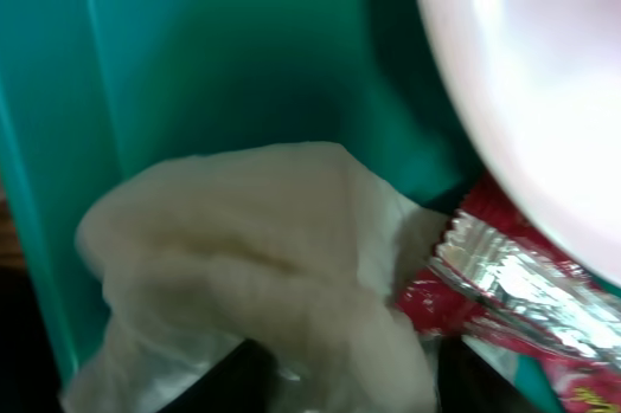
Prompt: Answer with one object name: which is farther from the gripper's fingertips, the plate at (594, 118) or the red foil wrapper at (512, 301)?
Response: the plate

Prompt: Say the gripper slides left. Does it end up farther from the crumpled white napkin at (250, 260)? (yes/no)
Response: no

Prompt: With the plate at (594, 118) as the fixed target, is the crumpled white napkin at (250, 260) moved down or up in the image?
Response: up

